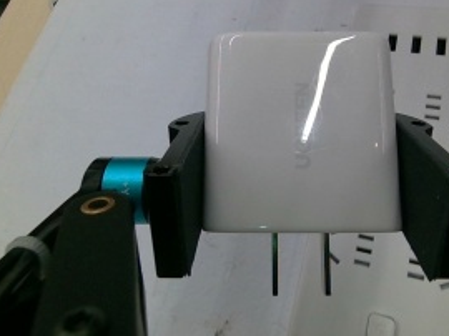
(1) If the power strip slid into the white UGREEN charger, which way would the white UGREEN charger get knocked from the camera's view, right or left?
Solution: left
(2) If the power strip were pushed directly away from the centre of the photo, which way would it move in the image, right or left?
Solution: right
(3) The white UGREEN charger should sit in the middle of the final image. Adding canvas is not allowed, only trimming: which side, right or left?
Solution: left
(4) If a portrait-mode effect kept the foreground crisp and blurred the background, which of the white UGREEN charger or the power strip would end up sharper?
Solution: the white UGREEN charger
